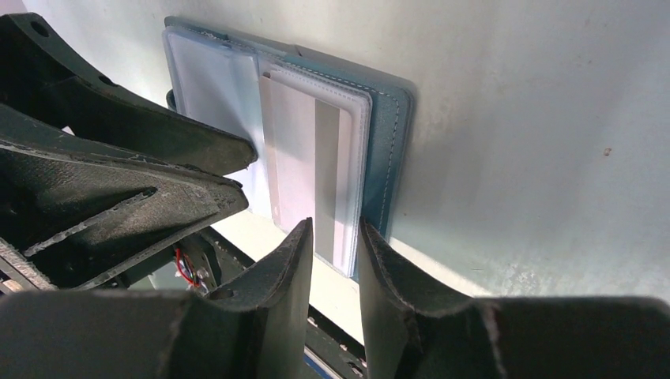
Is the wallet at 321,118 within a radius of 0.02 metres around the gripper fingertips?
no
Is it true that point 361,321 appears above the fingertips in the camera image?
no
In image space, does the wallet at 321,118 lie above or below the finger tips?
above
